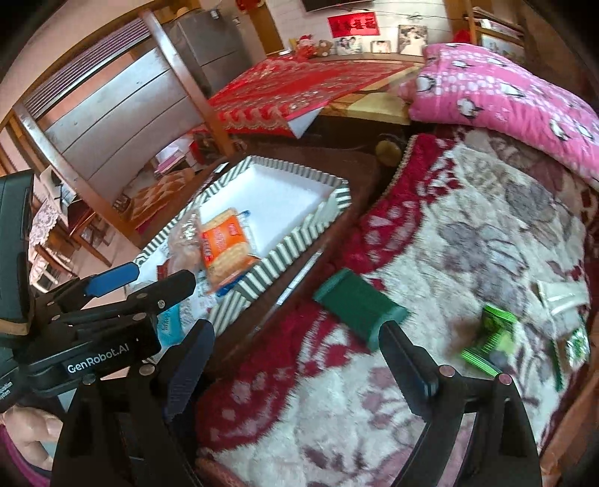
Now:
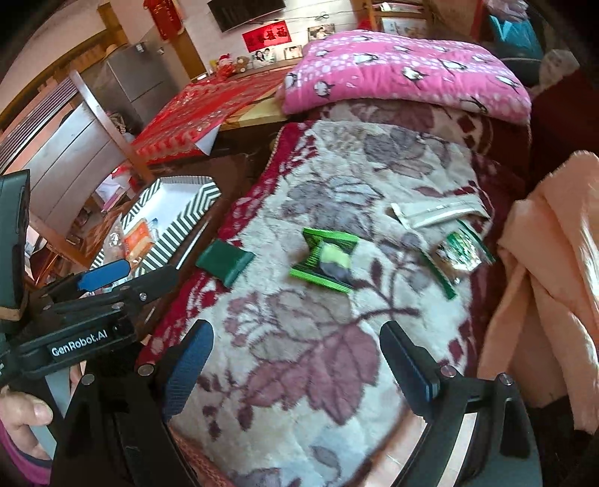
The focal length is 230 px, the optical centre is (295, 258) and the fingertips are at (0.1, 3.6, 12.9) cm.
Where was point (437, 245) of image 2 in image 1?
[563, 338]
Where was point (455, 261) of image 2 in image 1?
[572, 359]
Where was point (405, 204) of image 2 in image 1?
[547, 284]
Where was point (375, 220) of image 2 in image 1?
[528, 300]
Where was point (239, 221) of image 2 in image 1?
[376, 251]
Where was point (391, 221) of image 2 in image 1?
[537, 302]
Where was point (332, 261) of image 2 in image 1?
[502, 349]
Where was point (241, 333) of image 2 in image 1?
[384, 413]
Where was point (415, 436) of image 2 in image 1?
out of view
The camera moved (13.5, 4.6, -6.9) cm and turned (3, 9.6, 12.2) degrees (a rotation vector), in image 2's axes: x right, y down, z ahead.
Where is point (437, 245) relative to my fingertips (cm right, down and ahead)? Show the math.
Match in image 1: (563, 338)
Lens distortion: too large to triangulate
Estimated depth ≈ 20.5 cm
Right of the camera ≈ 14.6 cm
Down from the camera ≈ -1.4 cm
From the fingertips = (right, down, depth) - fingertips = (14.6, -1.4, 20.5) - (0.1, 3.6, 12.9) = (14.5, -5.0, 7.6) cm
Between the fingers? no
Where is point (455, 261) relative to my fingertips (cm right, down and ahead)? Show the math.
Match in image 1: (572, 359)
Lens distortion: too large to triangulate
Estimated depth ≈ 18.9 cm
Right of the camera ≈ 15.9 cm
Down from the camera ≈ 0.3 cm
From the fingertips = (right, down, depth) - fingertips = (15.9, 0.3, 18.9) - (0.1, 3.6, 12.9) = (15.8, -3.3, 6.0) cm
Between the fingers? no
